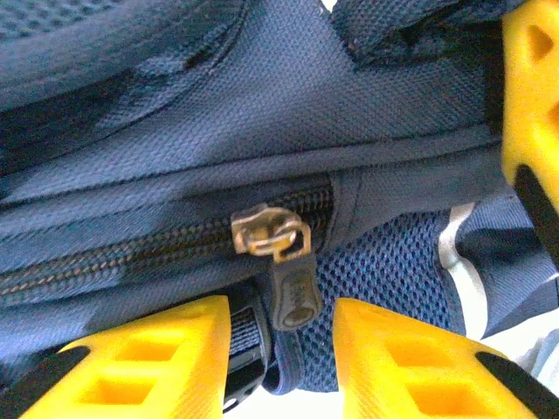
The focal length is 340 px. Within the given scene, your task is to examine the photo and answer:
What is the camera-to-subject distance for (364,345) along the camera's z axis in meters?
0.066

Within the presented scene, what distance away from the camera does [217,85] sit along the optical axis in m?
0.069

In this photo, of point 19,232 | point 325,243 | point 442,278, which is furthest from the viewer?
point 442,278

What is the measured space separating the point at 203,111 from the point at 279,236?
0.100 feet

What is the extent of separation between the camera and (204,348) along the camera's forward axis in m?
0.067

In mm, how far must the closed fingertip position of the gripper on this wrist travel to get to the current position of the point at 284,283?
18

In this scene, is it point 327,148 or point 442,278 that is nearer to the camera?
point 327,148

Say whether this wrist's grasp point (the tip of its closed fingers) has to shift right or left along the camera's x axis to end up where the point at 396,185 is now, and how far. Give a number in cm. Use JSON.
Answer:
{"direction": "right", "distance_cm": 2.9}

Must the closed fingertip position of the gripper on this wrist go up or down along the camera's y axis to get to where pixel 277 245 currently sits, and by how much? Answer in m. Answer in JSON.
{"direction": "up", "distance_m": 0.021}

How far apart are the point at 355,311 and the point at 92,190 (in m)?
0.062

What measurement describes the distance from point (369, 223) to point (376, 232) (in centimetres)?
1.1

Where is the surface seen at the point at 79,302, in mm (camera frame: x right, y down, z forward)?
(-40, 19, 68)

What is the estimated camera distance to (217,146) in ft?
0.221

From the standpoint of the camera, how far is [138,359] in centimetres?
7.0

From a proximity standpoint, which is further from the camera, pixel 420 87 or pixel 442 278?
pixel 442 278

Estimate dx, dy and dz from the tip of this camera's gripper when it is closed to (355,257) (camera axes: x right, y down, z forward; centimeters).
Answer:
(2.1, -1.5, 0.2)

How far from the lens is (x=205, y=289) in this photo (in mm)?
79

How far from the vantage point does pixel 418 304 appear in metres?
0.106

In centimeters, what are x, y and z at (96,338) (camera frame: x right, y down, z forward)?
(-3.6, 2.6, 6.8)

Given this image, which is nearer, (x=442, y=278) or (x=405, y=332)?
(x=405, y=332)

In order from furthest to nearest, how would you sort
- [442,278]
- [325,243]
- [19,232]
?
1. [442,278]
2. [325,243]
3. [19,232]

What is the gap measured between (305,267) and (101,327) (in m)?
0.046

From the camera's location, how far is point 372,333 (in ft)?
0.229

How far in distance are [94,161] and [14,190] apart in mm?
15

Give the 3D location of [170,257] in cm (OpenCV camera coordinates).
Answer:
(-2.2, 1.0, 7.0)

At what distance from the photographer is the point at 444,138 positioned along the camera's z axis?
85 millimetres
